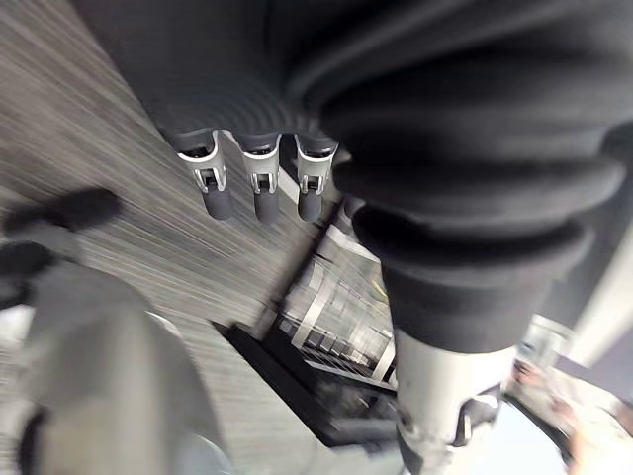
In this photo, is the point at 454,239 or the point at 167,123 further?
the point at 167,123

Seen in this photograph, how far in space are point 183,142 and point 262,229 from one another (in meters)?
0.79

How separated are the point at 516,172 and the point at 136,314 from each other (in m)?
0.28

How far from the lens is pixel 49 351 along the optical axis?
20.3cm

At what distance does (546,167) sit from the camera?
0.222 feet

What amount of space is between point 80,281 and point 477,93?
14.05 inches

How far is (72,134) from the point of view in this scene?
0.53 metres

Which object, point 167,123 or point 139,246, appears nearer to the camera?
point 167,123

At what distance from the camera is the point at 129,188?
616mm

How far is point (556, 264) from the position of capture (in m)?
0.07

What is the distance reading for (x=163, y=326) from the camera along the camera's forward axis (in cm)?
26.7

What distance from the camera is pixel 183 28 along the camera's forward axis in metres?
0.07

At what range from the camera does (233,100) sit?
0.09 m

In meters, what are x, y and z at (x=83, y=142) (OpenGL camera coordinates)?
(-0.440, 0.186, -0.543)

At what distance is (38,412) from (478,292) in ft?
0.77

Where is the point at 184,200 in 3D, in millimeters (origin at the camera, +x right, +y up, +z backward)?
(-332, 106, -704)

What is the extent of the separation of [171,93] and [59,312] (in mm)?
250

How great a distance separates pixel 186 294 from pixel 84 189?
1.085 feet

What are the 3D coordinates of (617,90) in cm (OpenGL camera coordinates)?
(5.9, 3.1, -6.0)

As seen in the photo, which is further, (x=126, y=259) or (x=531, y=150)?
(x=126, y=259)

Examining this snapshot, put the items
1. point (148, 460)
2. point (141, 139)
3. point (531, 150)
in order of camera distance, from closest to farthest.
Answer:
point (531, 150) < point (148, 460) < point (141, 139)

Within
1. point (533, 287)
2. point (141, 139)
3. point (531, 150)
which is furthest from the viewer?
point (141, 139)

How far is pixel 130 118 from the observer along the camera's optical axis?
58.0 cm
